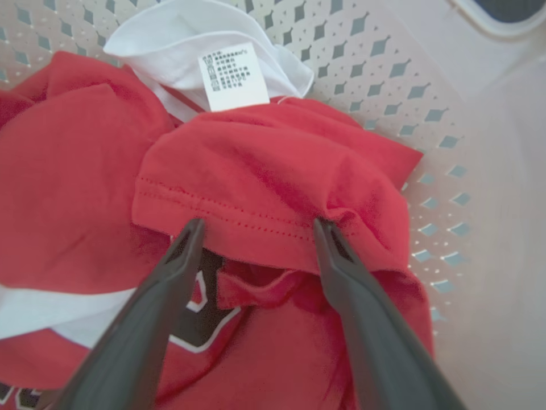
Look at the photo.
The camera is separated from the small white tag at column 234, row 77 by 5.5 inches.
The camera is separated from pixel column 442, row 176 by 5.2 inches.
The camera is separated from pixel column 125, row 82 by 5.3 inches.
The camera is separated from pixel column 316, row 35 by 5.5 inches.
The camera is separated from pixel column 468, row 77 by 4.5 inches.
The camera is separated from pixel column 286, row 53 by 6.0 inches.
